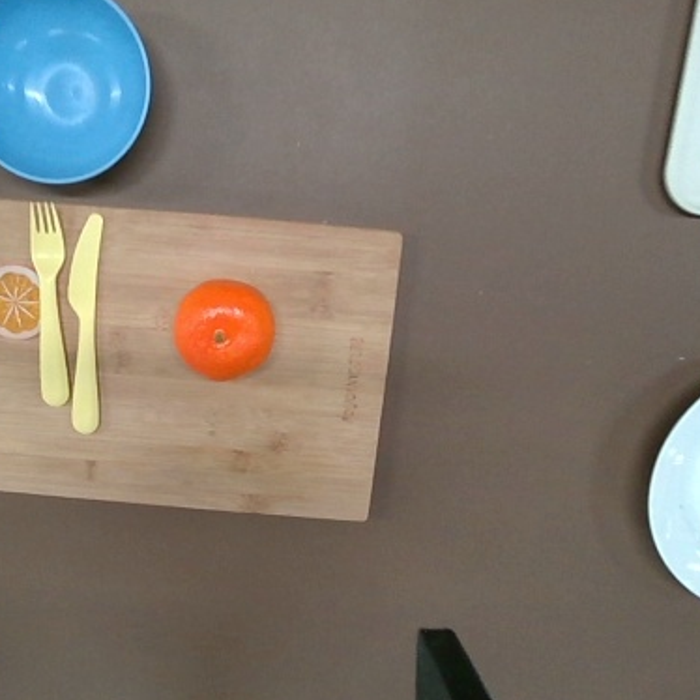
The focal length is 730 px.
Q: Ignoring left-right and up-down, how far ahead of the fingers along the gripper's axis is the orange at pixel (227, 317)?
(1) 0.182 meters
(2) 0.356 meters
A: 2
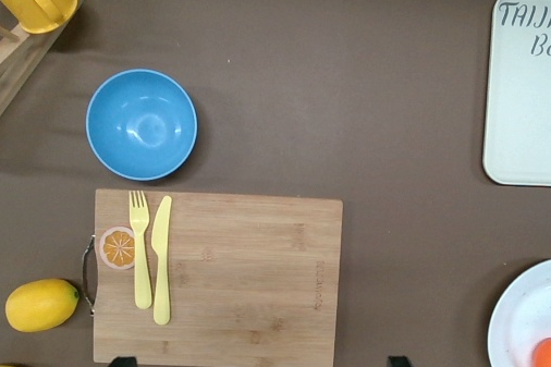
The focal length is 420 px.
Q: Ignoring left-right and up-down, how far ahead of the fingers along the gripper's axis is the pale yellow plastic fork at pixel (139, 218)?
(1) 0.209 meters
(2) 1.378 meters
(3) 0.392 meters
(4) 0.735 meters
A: 3
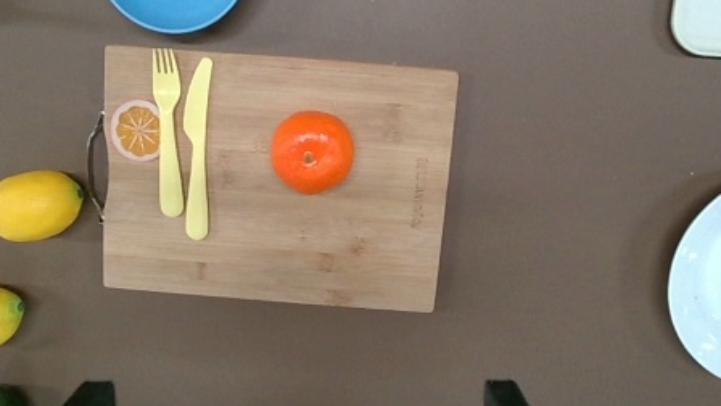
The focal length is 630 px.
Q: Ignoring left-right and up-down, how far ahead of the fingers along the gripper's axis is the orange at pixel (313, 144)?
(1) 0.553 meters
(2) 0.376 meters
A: 2
